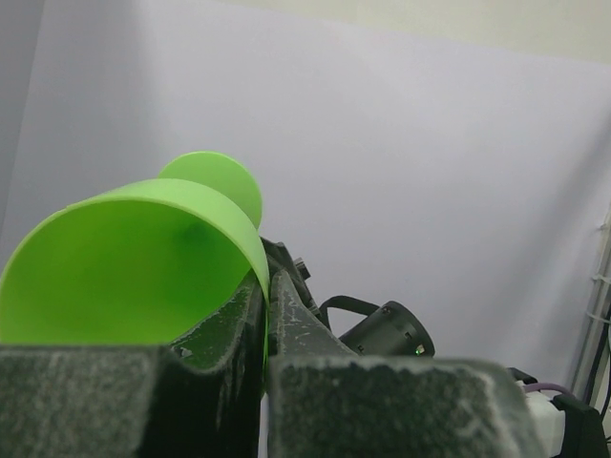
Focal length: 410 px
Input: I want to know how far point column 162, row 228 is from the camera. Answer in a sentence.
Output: The range from the camera to point column 162, row 228 is 176 millimeters.
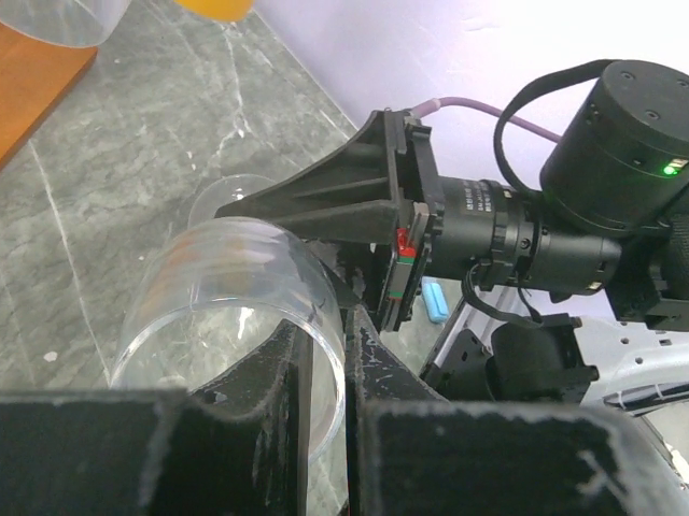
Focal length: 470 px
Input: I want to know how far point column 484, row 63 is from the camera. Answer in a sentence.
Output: The range from the camera to point column 484, row 63 is 585 millimeters.
